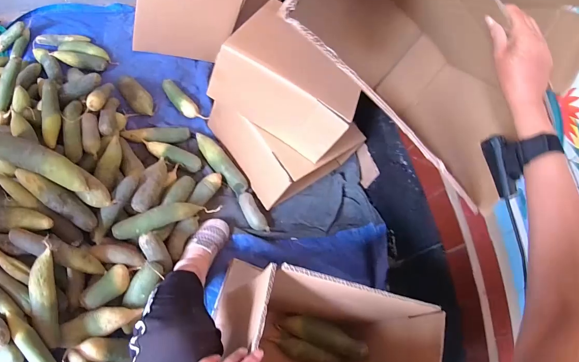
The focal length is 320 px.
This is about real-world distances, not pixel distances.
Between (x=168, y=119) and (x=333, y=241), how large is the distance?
2.149 ft

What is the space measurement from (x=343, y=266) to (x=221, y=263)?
407 mm

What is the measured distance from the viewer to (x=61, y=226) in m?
0.592

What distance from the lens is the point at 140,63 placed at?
0.990m

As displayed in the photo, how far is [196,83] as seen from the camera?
1038 millimetres

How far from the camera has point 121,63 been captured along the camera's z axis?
960 mm

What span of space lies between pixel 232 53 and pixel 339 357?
73.3 centimetres

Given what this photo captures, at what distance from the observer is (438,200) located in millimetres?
790

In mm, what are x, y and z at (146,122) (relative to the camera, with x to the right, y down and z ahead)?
(-434, -184, 901)

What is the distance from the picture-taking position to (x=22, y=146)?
51.2 cm

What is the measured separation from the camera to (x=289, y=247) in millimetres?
927

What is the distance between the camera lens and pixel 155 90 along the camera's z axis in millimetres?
975

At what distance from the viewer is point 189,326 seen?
0.342 m

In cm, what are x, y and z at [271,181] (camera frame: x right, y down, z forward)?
(-4.8, 0.0, 87.1)

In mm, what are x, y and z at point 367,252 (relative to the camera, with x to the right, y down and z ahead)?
(280, 243, 1072)

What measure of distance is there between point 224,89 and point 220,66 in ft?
0.261
